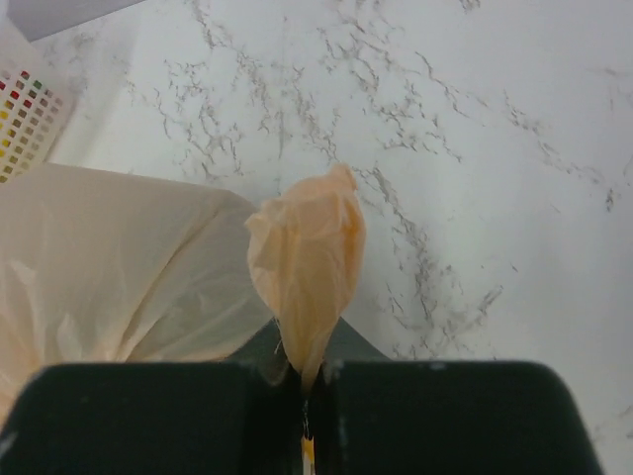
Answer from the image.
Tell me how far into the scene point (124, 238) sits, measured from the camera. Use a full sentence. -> Point (124, 238) lies at roughly 18.3 cm from the camera.
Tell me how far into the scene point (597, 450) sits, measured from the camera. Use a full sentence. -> Point (597, 450) lies at roughly 18.4 cm from the camera.
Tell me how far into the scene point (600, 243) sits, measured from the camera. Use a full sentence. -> Point (600, 243) lies at roughly 21.0 cm from the camera.
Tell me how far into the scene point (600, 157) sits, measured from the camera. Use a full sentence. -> Point (600, 157) lies at roughly 22.3 cm from the camera.
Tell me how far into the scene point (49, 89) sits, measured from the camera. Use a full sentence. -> Point (49, 89) lies at roughly 37.4 cm from the camera.
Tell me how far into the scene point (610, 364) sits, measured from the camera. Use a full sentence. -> Point (610, 364) lies at roughly 19.2 cm from the camera.
